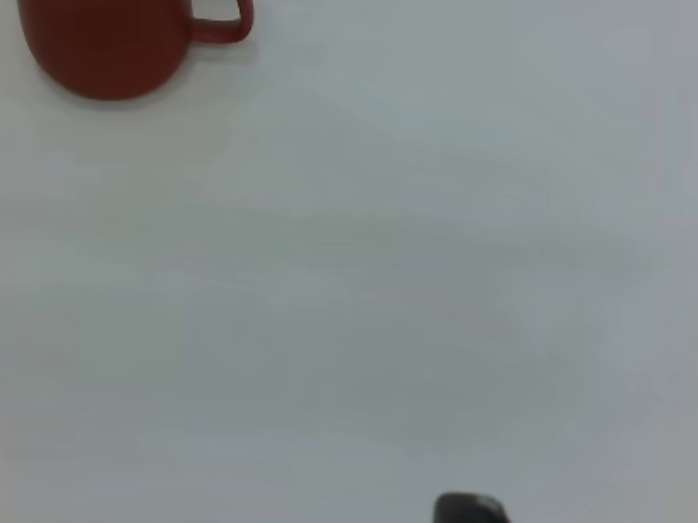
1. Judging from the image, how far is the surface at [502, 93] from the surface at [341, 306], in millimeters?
165
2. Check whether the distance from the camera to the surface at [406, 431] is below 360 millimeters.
Nope
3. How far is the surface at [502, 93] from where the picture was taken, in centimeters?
59.6
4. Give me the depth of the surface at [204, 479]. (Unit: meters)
0.474
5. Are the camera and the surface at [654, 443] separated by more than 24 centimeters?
Yep
